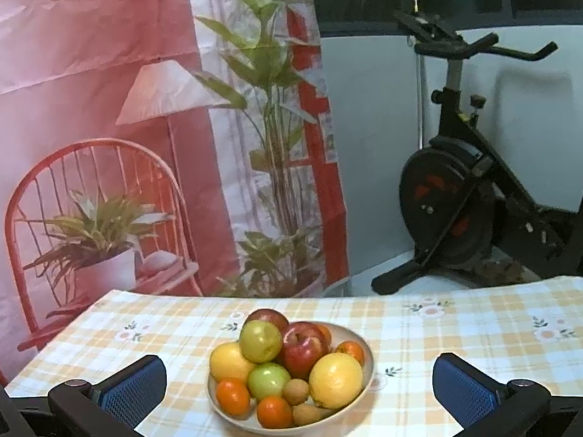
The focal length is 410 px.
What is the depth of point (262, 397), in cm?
41.5
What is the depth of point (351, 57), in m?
1.47
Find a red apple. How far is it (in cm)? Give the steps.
Pixel: (305, 346)
Edge pixels: (286, 368), (316, 327)
Apparent size = sqrt((316 - 286)^2 + (368 - 327)^2) = 51 px
Real size ≈ 5.6 cm
Distance = focal length * real size / apparent size = 410 * 5.6 / 51 = 45.0 cm
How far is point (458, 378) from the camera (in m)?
0.11
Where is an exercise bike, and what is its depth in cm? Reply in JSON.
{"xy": [463, 198], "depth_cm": 131.1}
